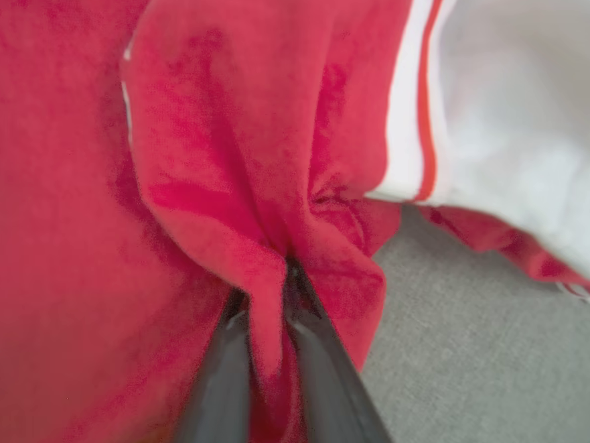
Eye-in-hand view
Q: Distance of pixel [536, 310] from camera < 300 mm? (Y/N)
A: Y
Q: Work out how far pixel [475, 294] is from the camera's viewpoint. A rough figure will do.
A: 149 mm
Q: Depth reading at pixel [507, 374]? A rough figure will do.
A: 155 mm
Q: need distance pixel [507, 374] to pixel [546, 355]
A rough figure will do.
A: 21 mm
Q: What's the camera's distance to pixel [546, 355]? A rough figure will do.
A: 158 mm
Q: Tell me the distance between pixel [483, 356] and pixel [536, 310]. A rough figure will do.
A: 35 mm
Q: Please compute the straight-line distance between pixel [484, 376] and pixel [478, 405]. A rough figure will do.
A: 13 mm
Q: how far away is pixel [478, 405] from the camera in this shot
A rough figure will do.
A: 150 mm
